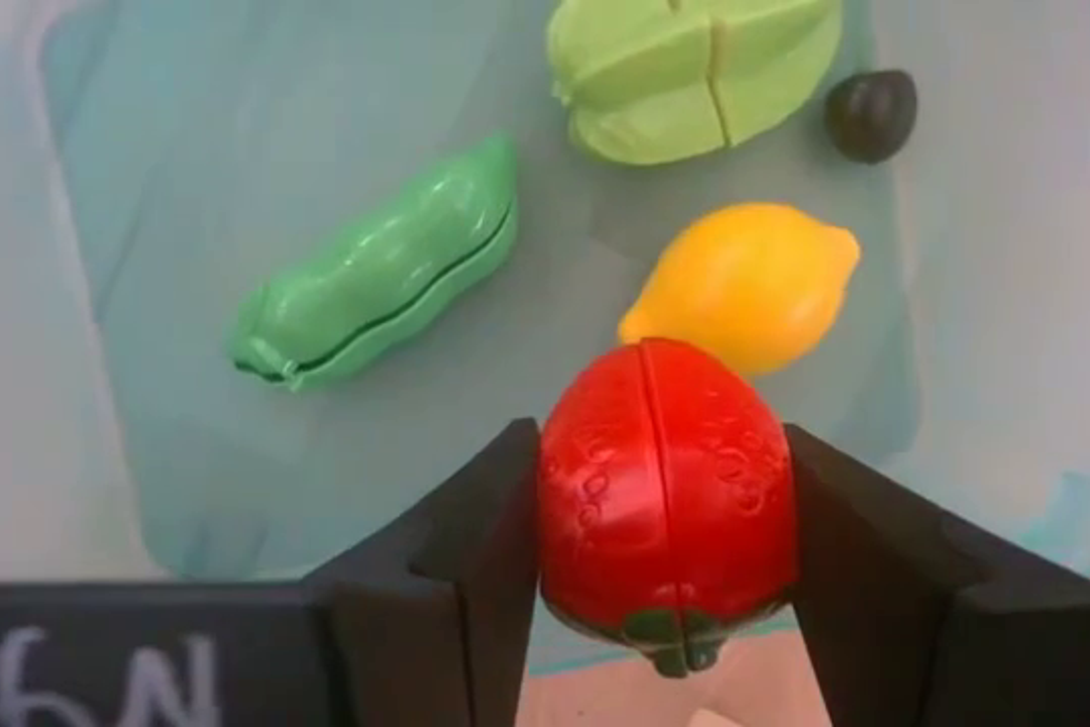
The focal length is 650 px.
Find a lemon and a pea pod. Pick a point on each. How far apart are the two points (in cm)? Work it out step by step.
Lemon: at (745, 285), depth ≈ 15.1 cm
Pea pod: at (376, 265), depth ≈ 15.7 cm
Offset across the image ≈ 8.8 cm
Depth offset = 15.7 − 15.1 = 0.6 cm
Distance = √(offset across the image² + depth offset²) = √(8.8² + 0.6²) = 8.8 cm
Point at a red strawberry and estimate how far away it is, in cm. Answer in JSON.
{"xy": [665, 495], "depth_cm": 8.1}
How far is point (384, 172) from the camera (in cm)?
18.2
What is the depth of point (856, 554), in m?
0.073
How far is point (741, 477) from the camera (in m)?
0.084
